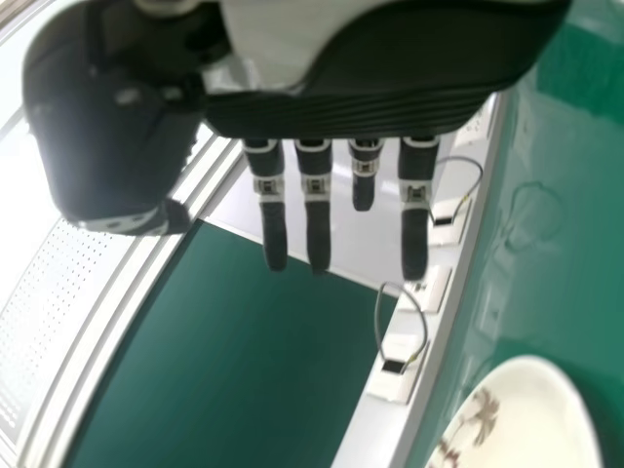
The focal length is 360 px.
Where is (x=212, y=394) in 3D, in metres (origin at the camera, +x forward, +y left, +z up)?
(0.594, 0.228, -0.297)

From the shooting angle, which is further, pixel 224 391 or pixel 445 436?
pixel 224 391

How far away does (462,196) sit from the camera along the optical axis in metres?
0.660

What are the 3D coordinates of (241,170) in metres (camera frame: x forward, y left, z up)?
(0.819, 0.227, 0.136)

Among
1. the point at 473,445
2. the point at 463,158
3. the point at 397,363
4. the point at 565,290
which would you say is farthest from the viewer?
the point at 463,158

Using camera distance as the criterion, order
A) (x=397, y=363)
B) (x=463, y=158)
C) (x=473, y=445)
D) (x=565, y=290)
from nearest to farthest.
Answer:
(x=473, y=445) < (x=565, y=290) < (x=397, y=363) < (x=463, y=158)

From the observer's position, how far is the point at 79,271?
688 mm

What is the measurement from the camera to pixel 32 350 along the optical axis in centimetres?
59.8

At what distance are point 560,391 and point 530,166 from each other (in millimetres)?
461

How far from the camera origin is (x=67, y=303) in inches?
25.72

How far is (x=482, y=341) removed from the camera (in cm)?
44.5

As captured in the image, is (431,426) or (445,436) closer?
(445,436)

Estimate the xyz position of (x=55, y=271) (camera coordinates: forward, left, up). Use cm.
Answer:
(68.4, 65.1, -9.8)

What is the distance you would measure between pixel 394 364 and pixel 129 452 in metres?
0.514

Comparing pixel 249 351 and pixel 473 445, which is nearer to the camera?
pixel 473 445

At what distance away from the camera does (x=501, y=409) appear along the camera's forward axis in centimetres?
22.6

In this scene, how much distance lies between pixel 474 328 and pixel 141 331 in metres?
0.601

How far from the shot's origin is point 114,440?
537 mm

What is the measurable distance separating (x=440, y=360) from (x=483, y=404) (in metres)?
0.267

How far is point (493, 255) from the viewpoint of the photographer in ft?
1.703

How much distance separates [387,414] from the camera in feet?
1.637

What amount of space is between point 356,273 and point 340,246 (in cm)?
6.7

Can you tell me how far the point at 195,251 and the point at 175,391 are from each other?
0.283 metres
